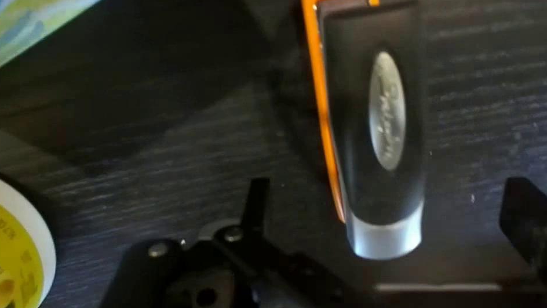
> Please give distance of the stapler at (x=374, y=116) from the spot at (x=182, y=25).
Straight-line distance, the stapler at (x=374, y=116) to the spot at (x=182, y=25): 10.4 centimeters.
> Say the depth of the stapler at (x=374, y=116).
Seen from the camera, the stapler at (x=374, y=116) lies at a depth of 15.8 centimeters.
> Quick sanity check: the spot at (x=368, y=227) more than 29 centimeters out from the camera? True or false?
false
